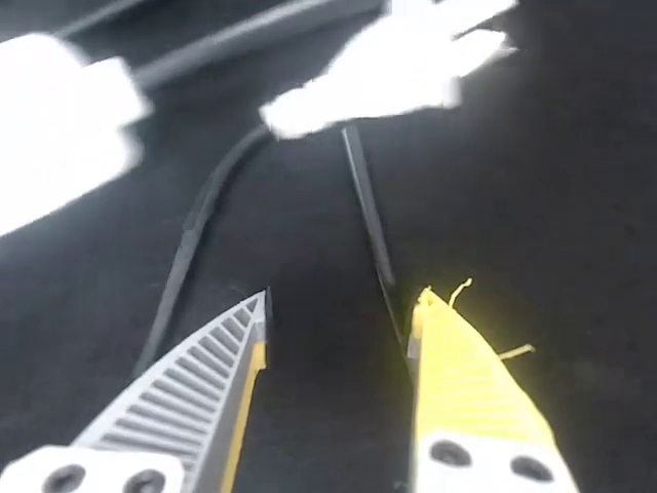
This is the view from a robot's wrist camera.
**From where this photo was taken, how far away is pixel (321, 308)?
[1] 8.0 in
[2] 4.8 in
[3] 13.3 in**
2

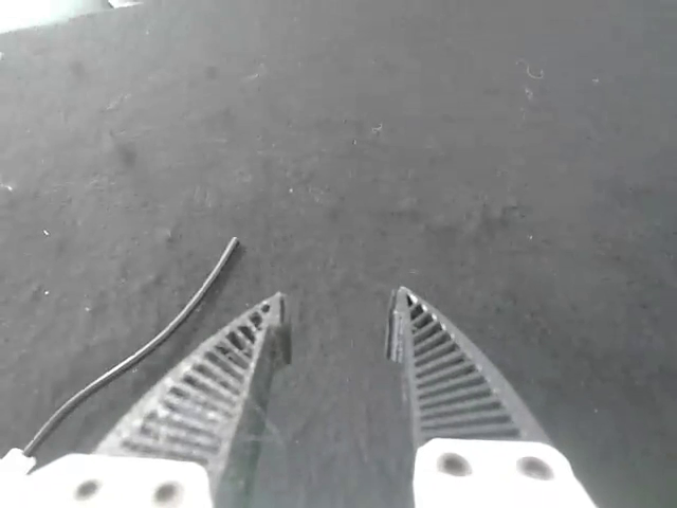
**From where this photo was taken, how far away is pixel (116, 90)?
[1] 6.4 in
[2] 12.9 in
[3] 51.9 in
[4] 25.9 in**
2

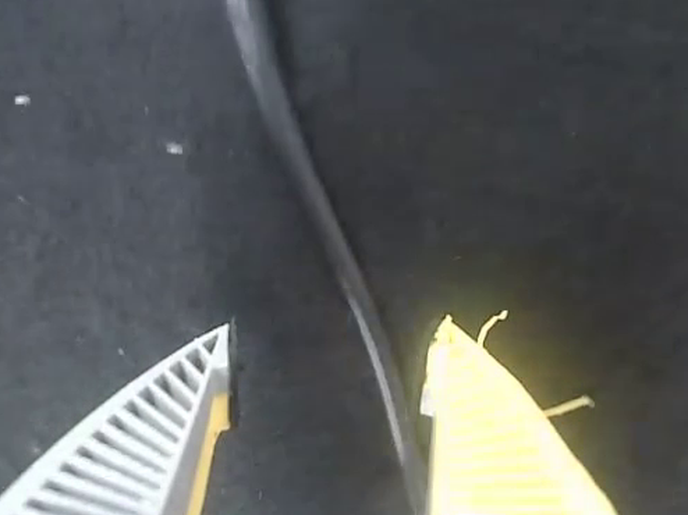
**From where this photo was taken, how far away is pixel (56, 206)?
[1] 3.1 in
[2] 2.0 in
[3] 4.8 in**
3

